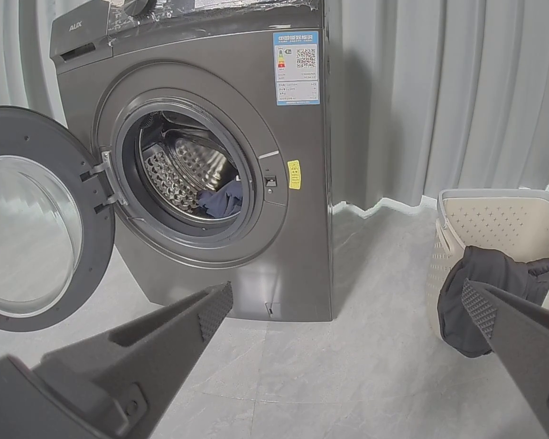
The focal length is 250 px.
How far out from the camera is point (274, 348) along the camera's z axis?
0.674 m

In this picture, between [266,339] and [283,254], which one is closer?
[283,254]

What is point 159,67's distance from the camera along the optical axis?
36.9 cm

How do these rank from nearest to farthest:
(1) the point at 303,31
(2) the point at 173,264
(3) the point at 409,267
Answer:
(1) the point at 303,31 → (2) the point at 173,264 → (3) the point at 409,267

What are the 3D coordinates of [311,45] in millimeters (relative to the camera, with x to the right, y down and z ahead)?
(41, -245, 291)

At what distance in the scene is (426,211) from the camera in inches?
39.90

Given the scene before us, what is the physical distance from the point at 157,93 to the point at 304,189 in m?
0.318

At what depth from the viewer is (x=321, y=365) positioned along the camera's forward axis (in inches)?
23.91

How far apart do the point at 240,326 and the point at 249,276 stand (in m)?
0.230

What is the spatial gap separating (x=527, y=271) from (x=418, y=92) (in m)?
0.746

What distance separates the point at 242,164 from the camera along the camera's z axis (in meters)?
0.436

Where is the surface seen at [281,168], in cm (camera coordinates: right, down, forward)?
(1.1, -8.8, 42.6)

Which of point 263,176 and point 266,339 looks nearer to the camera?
point 263,176

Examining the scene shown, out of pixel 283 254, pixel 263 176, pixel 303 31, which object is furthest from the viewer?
pixel 283 254

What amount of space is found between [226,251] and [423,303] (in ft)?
1.946

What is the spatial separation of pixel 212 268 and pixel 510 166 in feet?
4.390

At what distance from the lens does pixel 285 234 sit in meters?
0.509

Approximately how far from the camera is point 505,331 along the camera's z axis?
0.190 feet

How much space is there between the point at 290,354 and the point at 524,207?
772 mm

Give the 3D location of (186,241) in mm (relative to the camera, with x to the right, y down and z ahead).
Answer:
(-206, 56, 595)

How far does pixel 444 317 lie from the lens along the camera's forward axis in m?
0.413

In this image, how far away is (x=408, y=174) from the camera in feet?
3.152
